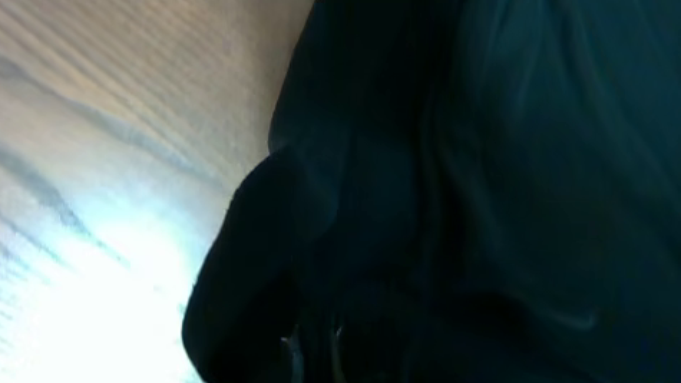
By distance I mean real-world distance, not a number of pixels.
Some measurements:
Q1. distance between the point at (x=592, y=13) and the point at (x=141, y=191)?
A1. Approximately 12 inches

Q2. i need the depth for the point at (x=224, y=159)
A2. Approximately 10 inches

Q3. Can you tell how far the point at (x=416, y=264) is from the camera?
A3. Approximately 12 inches

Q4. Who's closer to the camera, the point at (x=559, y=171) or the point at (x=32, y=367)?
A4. The point at (x=32, y=367)

